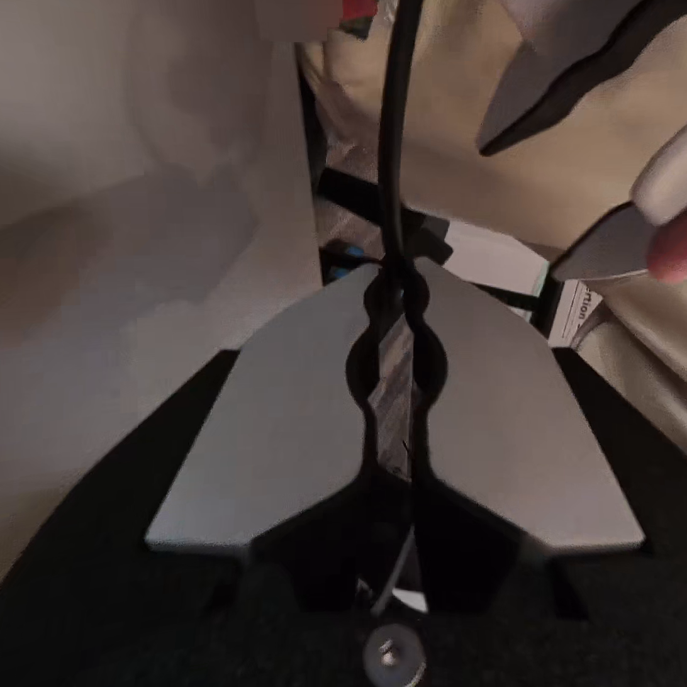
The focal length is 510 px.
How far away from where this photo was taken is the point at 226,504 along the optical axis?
0.235 feet

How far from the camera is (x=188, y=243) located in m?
0.258

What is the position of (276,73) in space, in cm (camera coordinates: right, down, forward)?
(-3.4, -14.7, 26.9)

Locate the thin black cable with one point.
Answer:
[399,94]

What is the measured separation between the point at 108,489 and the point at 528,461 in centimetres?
5.9

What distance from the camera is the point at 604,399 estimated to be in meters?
0.080

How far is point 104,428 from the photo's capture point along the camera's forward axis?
0.256 meters

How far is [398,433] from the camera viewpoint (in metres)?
3.518

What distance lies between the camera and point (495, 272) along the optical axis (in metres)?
2.157

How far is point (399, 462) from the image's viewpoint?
355.2 centimetres

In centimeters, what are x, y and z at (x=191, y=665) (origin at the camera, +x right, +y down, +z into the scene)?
(-1.4, 3.0, 5.3)

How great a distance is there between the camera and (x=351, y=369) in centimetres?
9.3
